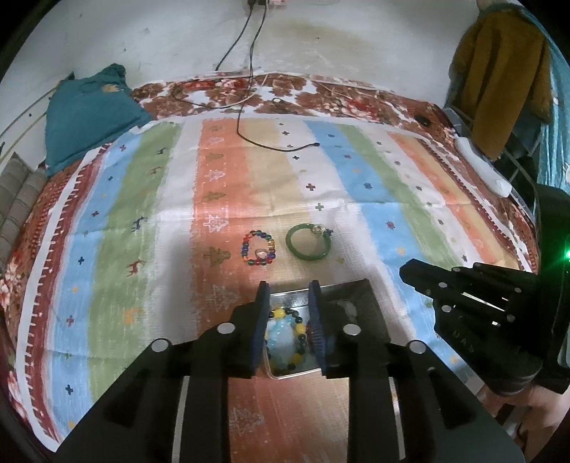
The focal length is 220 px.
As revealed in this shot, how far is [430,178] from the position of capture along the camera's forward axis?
22.73 inches

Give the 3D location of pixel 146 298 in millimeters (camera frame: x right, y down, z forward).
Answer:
(-198, 88, 251)

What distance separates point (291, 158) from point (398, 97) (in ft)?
2.967

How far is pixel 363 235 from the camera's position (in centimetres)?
38.2

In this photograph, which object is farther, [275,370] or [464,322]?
[275,370]

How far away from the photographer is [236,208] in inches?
14.81

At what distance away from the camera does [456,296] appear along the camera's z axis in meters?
0.114

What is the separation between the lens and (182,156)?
44.4 cm

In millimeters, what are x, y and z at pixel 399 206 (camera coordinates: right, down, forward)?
(252, -66, 451)

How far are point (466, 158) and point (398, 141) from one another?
48.4 centimetres

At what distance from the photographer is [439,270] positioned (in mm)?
148

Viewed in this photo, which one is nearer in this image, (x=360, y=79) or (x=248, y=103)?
(x=248, y=103)

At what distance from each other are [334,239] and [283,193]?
0.132m

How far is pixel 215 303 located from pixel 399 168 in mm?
588

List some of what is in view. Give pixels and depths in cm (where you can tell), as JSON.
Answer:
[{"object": "striped cloth", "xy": [143, 214], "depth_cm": 32.9}, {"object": "yellow-and-dark bead bracelet", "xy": [282, 312]}, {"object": "floral bedspread", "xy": [356, 100], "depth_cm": 79.8}, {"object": "black cable", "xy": [285, 150]}, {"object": "green bangle", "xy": [309, 244]}, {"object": "mustard garment", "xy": [499, 78]}]

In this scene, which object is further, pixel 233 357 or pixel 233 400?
pixel 233 400

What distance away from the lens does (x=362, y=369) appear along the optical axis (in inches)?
2.33

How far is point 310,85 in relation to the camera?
776 millimetres
